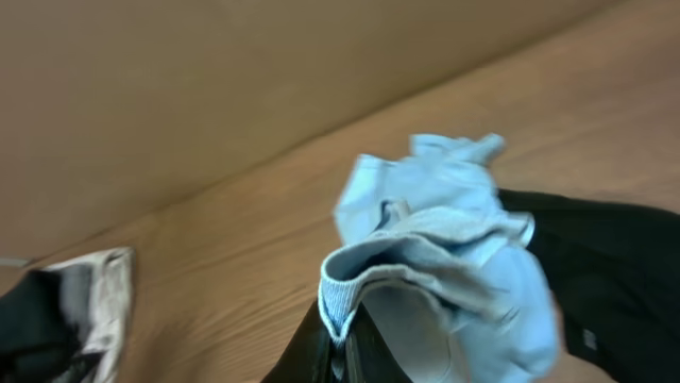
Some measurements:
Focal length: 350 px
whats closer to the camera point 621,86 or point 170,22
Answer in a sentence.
Point 170,22 is closer.

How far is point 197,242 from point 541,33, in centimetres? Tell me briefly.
Around 70.5 cm, point to point.

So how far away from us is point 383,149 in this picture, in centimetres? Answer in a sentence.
Its depth is about 58.0 cm.

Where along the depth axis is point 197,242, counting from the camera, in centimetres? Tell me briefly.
Looks like 68.0 cm.

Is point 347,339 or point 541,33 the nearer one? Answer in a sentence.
The nearer one is point 347,339.

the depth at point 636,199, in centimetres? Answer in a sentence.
Its depth is about 41.0 cm.

